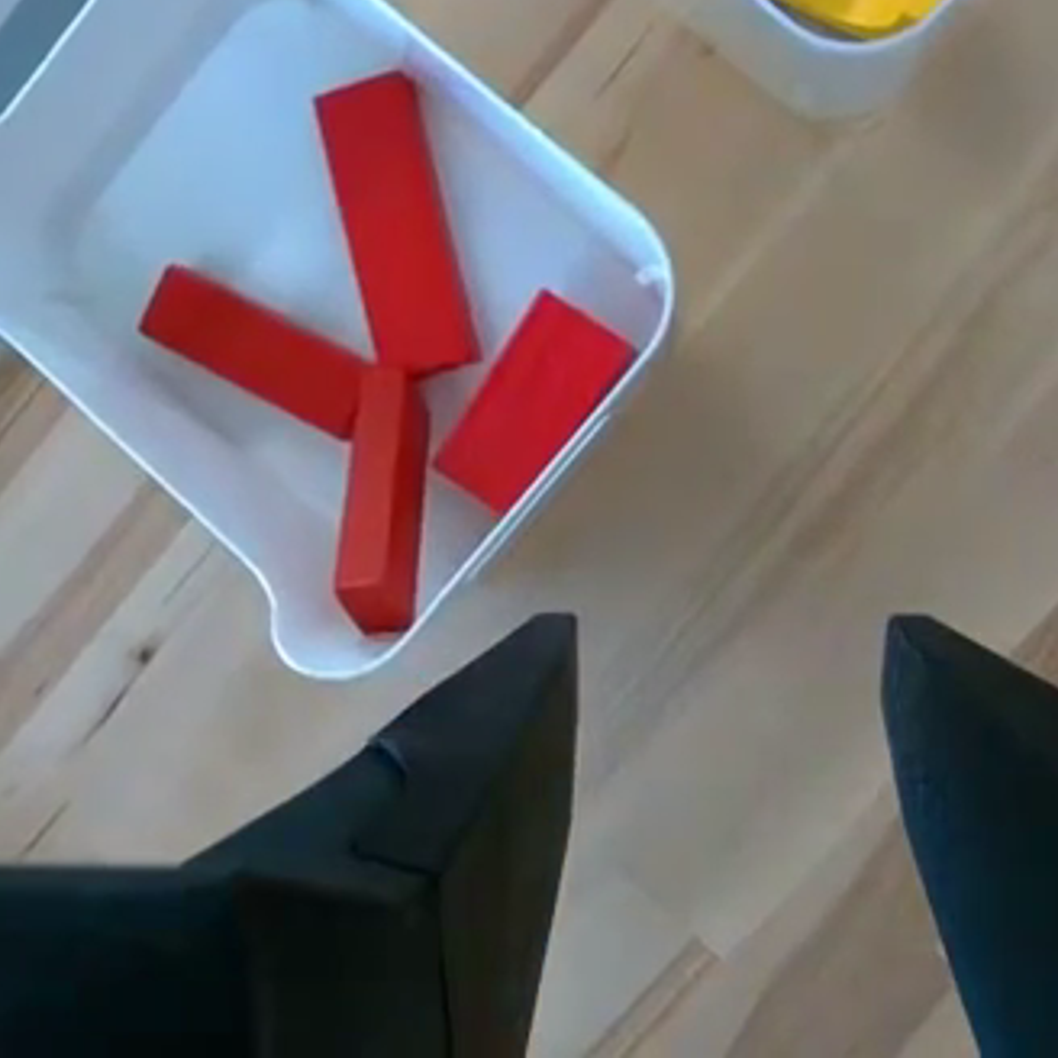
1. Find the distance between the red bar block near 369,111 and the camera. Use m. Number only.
0.316
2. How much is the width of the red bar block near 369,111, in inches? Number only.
1.2
